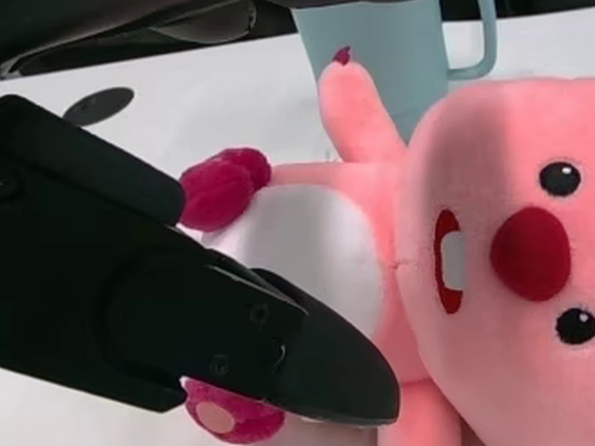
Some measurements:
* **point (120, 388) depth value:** 3.9 inches
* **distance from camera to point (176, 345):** 4.1 inches
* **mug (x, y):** (403, 57)
